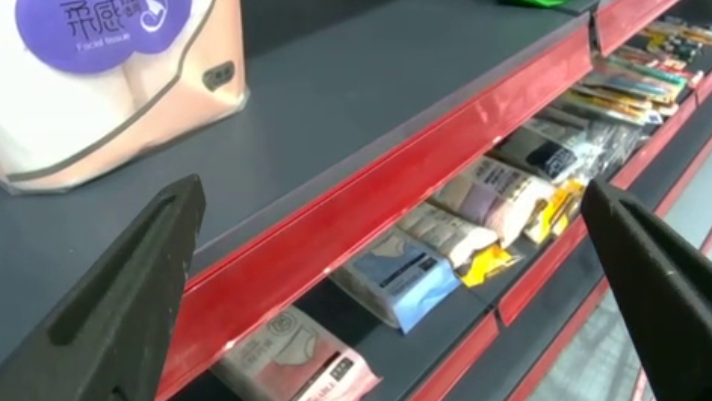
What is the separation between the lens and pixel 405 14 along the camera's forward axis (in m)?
0.448

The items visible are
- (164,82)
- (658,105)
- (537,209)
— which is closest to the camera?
(164,82)

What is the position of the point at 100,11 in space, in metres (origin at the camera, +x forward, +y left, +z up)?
(0.228, 0.116, 0.086)

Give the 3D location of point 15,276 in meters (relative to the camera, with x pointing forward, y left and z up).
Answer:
(0.234, 0.161, -0.036)

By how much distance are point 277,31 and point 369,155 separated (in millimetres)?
190

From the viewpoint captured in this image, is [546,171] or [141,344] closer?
[141,344]

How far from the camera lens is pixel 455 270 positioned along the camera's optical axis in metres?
0.748

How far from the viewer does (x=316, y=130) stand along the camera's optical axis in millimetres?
306

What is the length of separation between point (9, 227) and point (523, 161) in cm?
74.1

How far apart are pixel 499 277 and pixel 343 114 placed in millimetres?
532

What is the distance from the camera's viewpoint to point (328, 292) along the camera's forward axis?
2.447 feet

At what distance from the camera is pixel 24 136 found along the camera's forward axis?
0.247m

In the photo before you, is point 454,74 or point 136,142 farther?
point 454,74

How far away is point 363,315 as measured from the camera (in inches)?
28.19

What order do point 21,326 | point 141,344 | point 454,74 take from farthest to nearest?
point 454,74, point 21,326, point 141,344

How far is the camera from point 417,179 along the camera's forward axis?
317 millimetres

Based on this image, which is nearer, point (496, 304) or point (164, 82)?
point (164, 82)

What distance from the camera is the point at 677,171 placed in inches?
61.81

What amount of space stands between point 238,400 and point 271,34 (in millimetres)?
448

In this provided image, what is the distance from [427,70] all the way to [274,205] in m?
0.171

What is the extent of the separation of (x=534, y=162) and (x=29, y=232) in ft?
2.429

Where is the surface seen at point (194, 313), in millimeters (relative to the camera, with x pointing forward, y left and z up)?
(229, 75, -53)

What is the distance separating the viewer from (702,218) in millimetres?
1608
